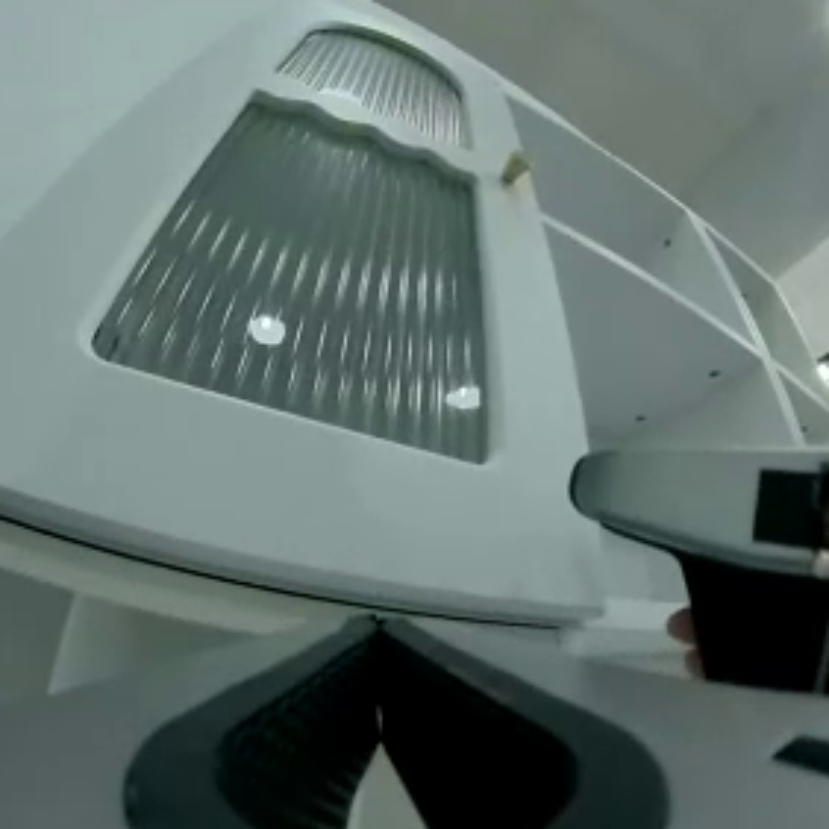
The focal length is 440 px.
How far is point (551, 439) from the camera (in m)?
0.206
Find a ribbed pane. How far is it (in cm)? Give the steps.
Position in the image: (307, 277)
Opposite edges: (163, 226), (480, 316)
Span in the image = √((480 − 163)² + (316 − 226)²) = 330 px
Actual span ≈ 17.0 cm
Distance = focal length × actual span ÷ span in the image = 440 × 17.0 ÷ 330 = 22.7 cm
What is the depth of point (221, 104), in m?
0.252
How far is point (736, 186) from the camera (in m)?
3.074
